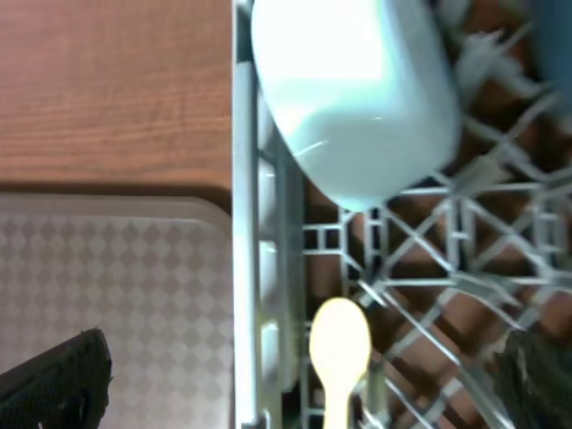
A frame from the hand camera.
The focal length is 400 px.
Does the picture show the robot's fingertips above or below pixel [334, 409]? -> Above.
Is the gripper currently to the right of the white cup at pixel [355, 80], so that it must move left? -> Nope.
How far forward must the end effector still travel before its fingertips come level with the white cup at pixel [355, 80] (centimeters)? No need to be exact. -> Approx. 8 cm.
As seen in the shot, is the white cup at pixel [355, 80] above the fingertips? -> Yep.
